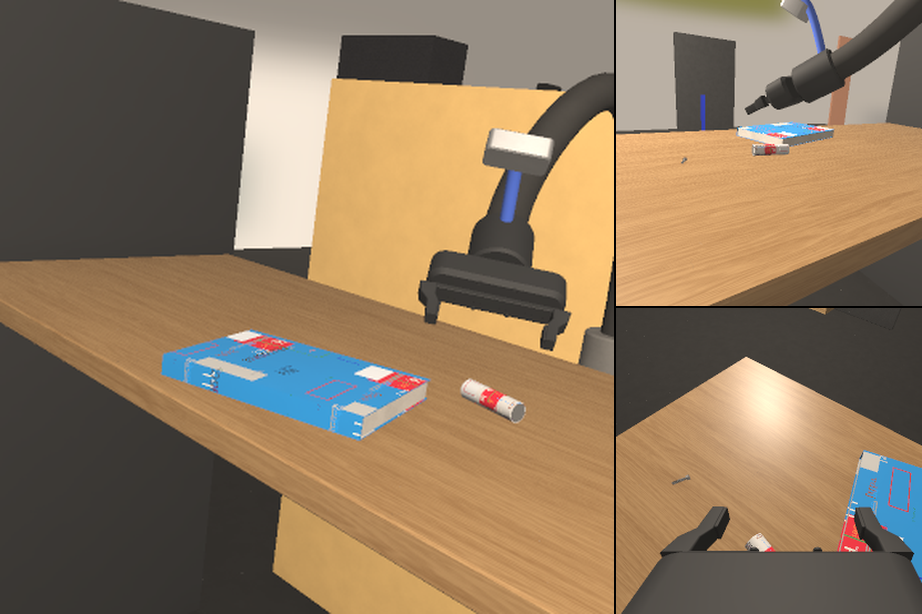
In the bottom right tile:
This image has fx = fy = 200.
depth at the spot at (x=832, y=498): 24.8 centimetres
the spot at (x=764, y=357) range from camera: 178.6 centimetres
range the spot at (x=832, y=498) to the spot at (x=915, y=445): 16.8 centimetres
